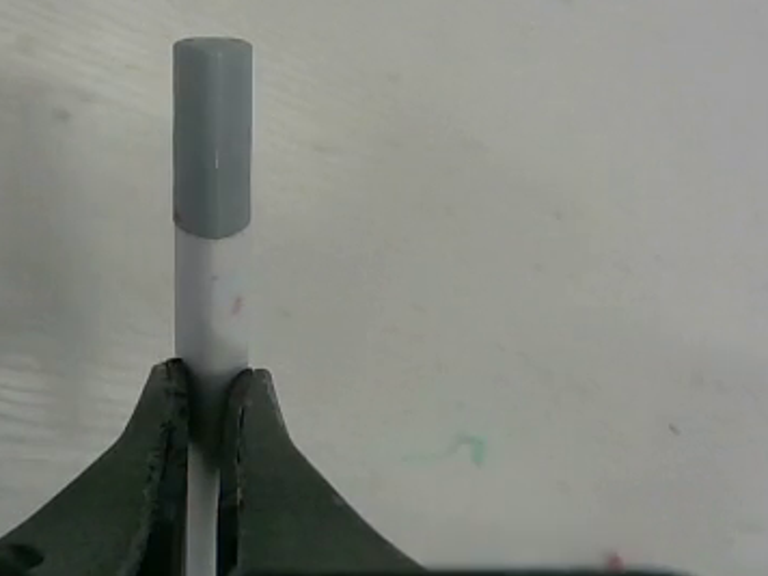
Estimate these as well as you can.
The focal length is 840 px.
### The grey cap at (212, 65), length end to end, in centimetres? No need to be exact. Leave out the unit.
3

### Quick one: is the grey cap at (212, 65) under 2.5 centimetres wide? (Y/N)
Y

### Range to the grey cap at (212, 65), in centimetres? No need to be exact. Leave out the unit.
13

